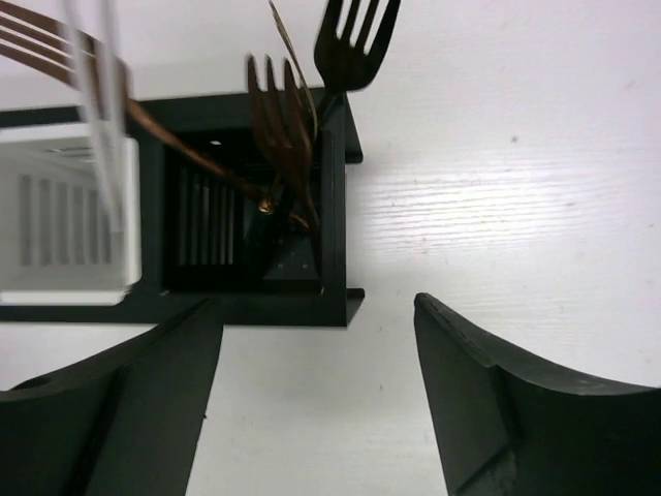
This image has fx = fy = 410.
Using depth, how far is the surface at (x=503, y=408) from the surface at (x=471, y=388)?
Best guess: 1.7 centimeters.
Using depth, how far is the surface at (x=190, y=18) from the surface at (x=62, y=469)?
Best guess: 34.5 centimeters.
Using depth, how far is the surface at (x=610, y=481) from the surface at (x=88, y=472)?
Best guess: 7.9 centimeters.
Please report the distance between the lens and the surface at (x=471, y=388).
8.9 centimeters from the camera.
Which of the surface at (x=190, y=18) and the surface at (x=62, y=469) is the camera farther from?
The surface at (x=190, y=18) sits farther back.
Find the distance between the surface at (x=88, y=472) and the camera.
Estimated at 6.8 centimeters.
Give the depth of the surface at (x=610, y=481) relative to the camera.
I'd estimate 5.0 centimeters.
